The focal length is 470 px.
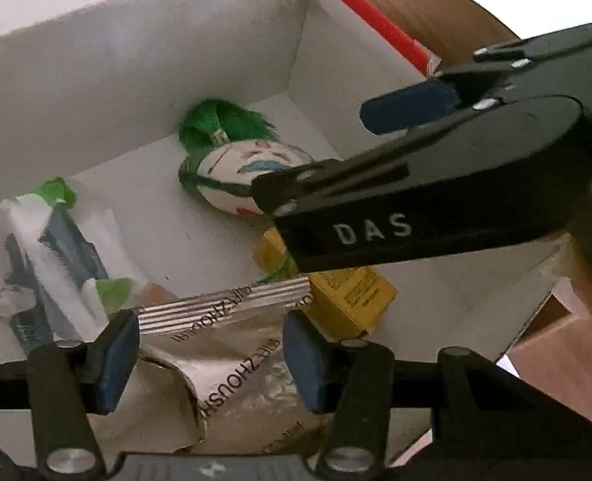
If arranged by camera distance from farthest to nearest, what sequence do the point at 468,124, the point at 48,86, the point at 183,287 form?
1. the point at 183,287
2. the point at 48,86
3. the point at 468,124

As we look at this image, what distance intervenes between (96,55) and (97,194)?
3.29 inches

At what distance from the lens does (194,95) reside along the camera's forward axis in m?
0.276

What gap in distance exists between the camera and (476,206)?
10.0 centimetres

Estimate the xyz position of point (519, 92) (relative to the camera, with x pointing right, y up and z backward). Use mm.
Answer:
(66, 41, -122)

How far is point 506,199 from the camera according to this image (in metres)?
0.097

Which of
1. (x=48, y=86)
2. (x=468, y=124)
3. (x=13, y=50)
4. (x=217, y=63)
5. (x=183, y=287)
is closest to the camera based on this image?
(x=468, y=124)

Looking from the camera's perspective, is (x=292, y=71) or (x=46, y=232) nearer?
(x=46, y=232)

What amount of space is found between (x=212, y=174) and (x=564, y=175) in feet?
0.576

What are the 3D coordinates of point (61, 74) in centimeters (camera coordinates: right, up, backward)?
(-11.3, 8.1, -20.0)

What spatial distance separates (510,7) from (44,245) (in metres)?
1.768

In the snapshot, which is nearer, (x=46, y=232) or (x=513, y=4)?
(x=46, y=232)

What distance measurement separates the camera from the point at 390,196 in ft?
0.356

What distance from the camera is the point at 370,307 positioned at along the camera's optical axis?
229 mm

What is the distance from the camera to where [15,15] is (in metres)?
0.315

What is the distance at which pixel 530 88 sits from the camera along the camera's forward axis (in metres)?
0.121

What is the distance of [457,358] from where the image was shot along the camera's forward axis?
10.0 centimetres

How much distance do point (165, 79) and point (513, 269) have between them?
0.711ft

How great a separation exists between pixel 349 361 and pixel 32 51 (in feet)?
0.619

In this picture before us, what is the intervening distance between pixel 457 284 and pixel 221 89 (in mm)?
191

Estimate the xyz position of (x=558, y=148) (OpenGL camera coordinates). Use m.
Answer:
(0.057, 0.018, -0.089)

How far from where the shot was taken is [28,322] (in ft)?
0.631

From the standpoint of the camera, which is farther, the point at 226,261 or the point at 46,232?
the point at 226,261
